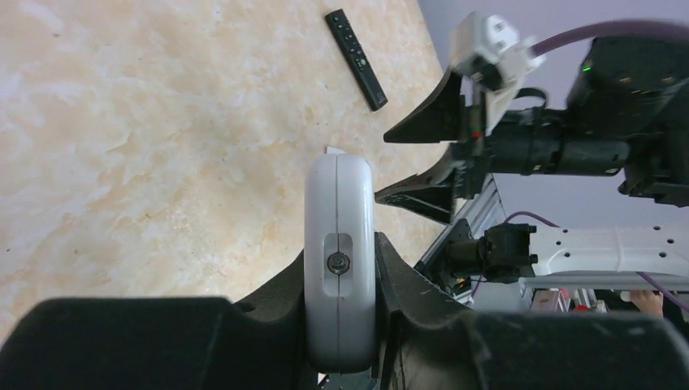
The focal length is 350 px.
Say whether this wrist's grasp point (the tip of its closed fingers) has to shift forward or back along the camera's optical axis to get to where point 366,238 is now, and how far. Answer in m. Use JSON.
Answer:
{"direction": "back", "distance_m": 0.068}

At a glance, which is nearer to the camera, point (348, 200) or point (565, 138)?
point (348, 200)

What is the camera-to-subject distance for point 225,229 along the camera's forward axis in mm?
340

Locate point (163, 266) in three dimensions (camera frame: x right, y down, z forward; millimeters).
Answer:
(-157, 60, 294)

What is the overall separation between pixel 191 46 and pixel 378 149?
11.45 inches

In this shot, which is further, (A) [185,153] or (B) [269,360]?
(A) [185,153]

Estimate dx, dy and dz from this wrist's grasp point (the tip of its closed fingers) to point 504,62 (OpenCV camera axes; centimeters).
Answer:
(10.3, -10.7, 8.3)

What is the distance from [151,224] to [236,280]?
0.094 meters

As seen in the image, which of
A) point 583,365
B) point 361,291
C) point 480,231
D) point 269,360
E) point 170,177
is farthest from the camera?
point 480,231

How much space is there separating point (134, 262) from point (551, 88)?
758 millimetres

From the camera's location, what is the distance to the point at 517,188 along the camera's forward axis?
2.734 feet

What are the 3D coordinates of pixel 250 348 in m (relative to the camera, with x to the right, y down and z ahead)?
(-0.013, 0.020, 0.046)

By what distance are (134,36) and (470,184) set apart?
12.62 inches

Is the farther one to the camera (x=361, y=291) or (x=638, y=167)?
(x=638, y=167)

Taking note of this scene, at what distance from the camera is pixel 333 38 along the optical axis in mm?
503

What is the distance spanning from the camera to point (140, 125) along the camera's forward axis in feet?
0.976

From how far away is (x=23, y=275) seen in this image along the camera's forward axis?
0.231 meters

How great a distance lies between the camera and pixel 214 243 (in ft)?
1.078

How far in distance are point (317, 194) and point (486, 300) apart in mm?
733

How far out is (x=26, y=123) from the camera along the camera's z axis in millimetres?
244

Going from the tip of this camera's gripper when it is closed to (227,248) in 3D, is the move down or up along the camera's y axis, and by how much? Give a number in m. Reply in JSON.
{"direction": "down", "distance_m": 0.032}

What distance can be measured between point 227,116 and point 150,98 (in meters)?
0.072

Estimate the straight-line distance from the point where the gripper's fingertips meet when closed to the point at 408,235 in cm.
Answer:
42.5

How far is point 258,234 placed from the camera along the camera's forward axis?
365mm

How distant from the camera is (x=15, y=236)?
0.231 metres

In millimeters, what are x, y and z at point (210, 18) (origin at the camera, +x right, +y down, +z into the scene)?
(-146, -184, 363)

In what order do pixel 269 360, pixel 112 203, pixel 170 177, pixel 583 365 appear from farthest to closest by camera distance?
pixel 170 177
pixel 112 203
pixel 269 360
pixel 583 365
